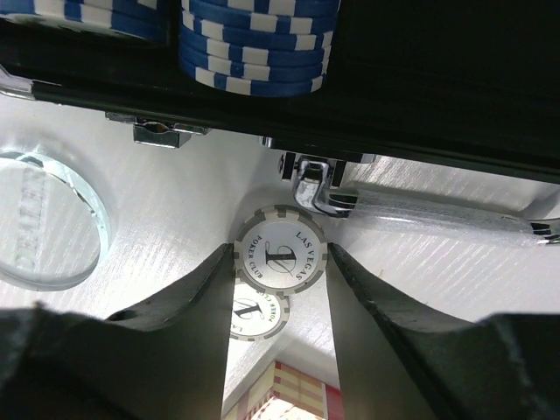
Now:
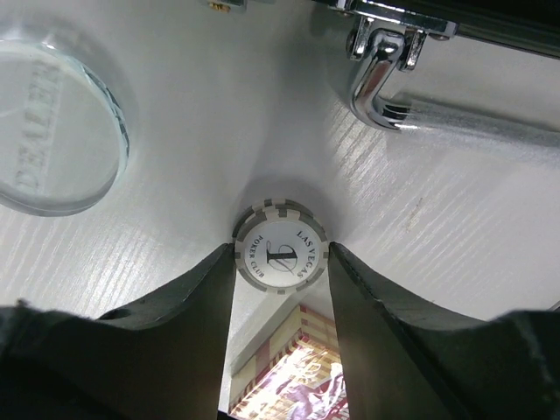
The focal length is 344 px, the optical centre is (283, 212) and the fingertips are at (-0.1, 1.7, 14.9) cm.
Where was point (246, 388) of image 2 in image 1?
out of view
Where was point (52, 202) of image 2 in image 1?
[47, 278]
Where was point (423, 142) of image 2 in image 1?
[377, 222]
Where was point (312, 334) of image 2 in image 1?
[283, 393]
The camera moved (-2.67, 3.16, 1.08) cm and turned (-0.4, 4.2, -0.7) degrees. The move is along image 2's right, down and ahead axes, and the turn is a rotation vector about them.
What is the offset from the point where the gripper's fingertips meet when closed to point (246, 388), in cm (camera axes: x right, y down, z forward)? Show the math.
Same point in image 1: out of view, so can't triangulate
Estimated depth ≈ 17.0 cm
Right of the camera = (x − centre x) × depth ÷ focal length = (246 − 283) × 17.0 ÷ 344 = -1.8 cm
Down from the camera = (y − centre y) × depth ÷ focal length = (388 − 212) × 17.0 ÷ 344 = 8.7 cm
Offset = (right, down, depth) − fingertips = (-1.8, 8.7, 17.0) − (-0.1, 1.7, 14.9) = (-1.7, 7.0, 2.1) cm
Would closing now pinch that exact spot? no
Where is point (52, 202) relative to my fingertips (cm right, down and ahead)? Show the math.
Same point in image 1: (47, 278)
Lens distortion: small
Corrected for the turn = (47, 278) rotated by (0.4, -4.2, 0.7) degrees = (7, 276)
Shift in y = 276 − 202 = 74 px
Pixels from centre = 276 − 212 = 64 px
Depth = (focal length × move down − pixels from centre × move ahead) ÷ shift = (344 × 3.16 − 64 × 1.08) ÷ 74 = (1087.04 − 69.12) ÷ 74 = 1017.92 ÷ 74 = 13.8 cm
Right of the camera ≈ -9.5 cm
Down from the camera ≈ -0.4 cm
Offset = (right, down, depth) − fingertips = (-9.5, -0.4, 13.8) − (-0.1, 1.7, 14.9) = (-9.4, -2.1, -1.1) cm
Would closing now pinch that exact spot? no
